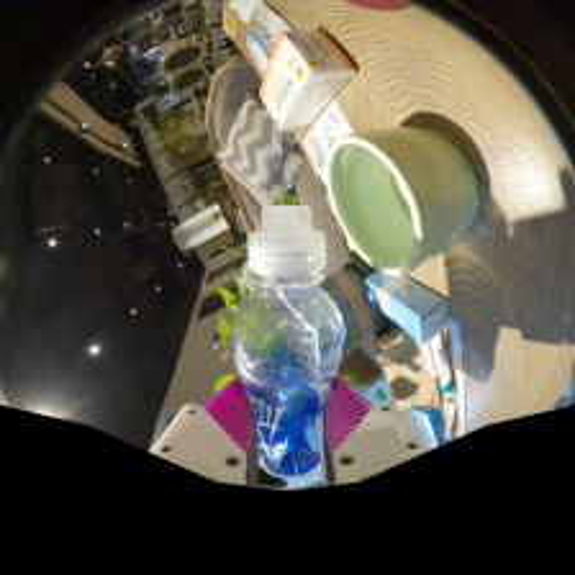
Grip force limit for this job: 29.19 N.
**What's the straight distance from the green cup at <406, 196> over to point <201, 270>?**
6.41 m

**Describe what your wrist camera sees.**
A clear plastic bottle with a blue label is held between two magenta gripper fingers. Beside it is a wooden table with a pale green cup, a white and orange box, a light blue box and other items. The room behind has a seat with a zigzag-patterned cushion and a dark ceiling dotted with lights.

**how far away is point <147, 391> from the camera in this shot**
2.04 m

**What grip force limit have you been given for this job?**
My grip force limit is 29.19 N.

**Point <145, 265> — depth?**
3.75 m

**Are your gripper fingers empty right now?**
No, they're holding something.

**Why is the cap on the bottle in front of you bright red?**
It isn't red; the cap is white and translucent.

